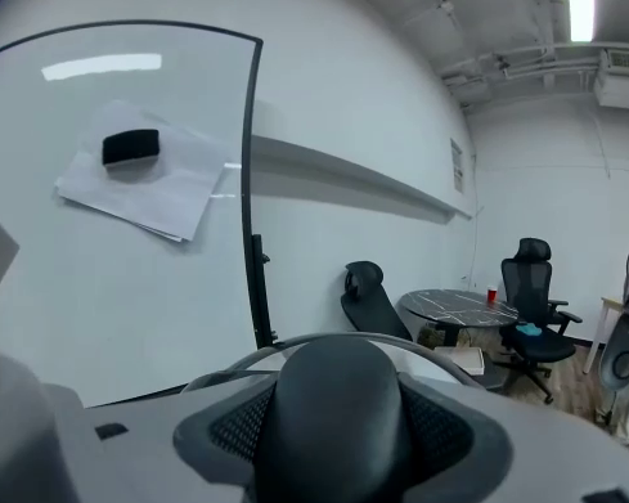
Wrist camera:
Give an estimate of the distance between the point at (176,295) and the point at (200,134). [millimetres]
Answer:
Roughly 328 mm in a straight line.
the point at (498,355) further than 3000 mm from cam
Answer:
no
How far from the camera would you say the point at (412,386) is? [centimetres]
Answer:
About 7 cm.
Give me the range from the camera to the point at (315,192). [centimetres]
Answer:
90 cm from the camera.
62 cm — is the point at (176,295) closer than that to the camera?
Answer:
yes
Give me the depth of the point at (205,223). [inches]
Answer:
Close to 15 in.
